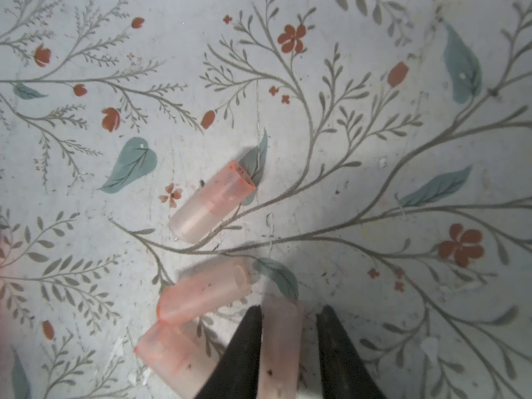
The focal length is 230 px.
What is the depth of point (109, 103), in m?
0.115
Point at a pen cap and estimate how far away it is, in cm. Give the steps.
Location: (228, 189)
Endpoints: (198, 190), (223, 217)
Size in the image = √((223 - 198)² + (217 - 190)²) = 37 px
Actual size ≈ 1.4 cm
Distance = focal length · actual size / size in the image = 230 · 1.4 / 37 = 8.7 cm
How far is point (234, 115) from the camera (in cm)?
10.5
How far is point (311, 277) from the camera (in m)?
0.097
